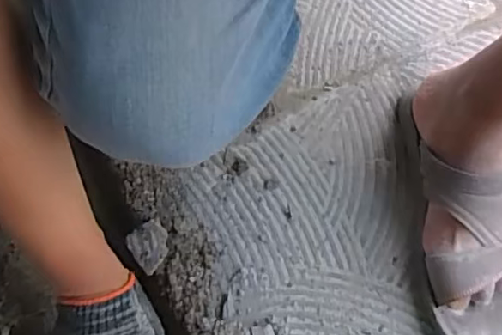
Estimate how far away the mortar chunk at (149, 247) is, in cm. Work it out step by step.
Opposite edges: (133, 230), (162, 266)
Real size ~ 4.3 cm
Size in pixels = sqrt((162 - 133)**2 + (266 - 230)**2) = 46 px
Focal length ~ 570 px
Distance from the camera = focal length * real size / size in pixels = 570 * 4.3 / 46 = 53.3 cm
